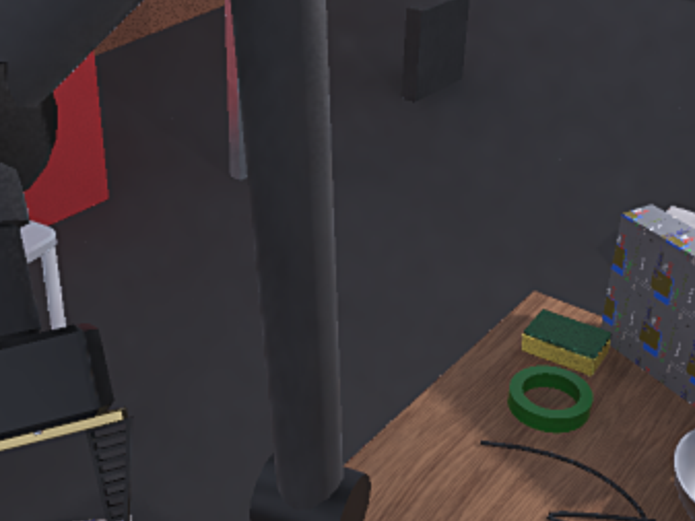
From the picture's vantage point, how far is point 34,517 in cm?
194.4

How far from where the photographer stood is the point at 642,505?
3.693ft

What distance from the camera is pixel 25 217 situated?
58.1 centimetres

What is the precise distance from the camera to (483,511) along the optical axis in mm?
1115

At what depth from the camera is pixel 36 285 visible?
264.6cm

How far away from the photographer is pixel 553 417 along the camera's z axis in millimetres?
1221

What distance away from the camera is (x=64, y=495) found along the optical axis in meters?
1.996

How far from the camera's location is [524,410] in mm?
1235

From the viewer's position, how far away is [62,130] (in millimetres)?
2834
